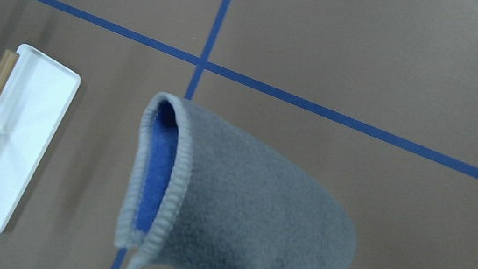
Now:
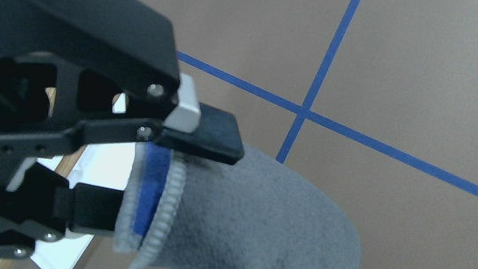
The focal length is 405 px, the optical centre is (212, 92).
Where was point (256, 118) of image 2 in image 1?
[159, 72]
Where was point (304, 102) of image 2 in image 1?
[202, 54]
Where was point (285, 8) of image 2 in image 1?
out of view
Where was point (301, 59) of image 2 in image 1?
[198, 11]
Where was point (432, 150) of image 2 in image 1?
[315, 89]
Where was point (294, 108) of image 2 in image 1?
[193, 59]
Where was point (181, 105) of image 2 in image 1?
moved
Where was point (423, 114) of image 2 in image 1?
[307, 56]
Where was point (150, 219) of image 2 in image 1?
moved
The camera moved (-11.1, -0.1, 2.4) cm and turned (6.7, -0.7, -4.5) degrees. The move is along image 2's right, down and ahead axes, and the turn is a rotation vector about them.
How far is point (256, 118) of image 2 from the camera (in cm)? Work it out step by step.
In image 1: (159, 72)
Lens distortion: small
With the camera's turn undone = (159, 72) rotated by (-6.7, 0.7, 4.5) degrees = (164, 115)
Parallax in x = 164 − 256 = -92 px
Pixels from centre = 164 − 212 = -48 px
Depth = (focal length × move right − pixels from centre × move ahead) ÷ parallax = (405 × (-11.1) − (-48) × 2.4) ÷ (-92) = (-4495.5 − (-115.2)) ÷ (-92) = -4380.3 ÷ (-92) = 47.6 cm
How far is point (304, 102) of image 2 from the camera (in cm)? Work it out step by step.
In image 1: (202, 54)
Lens distortion: small
With the camera's turn undone = (202, 54) rotated by (-6.7, 0.7, 4.5) degrees = (208, 101)
Parallax in x = 208 − 304 = -96 px
Pixels from centre = 208 − 212 = -4 px
Depth = (focal length × move right − pixels from centre × move ahead) ÷ parallax = (405 × (-11.1) − (-4) × 2.4) ÷ (-96) = (-4495.5 − (-9.6)) ÷ (-96) = -4485.9 ÷ (-96) = 46.7 cm
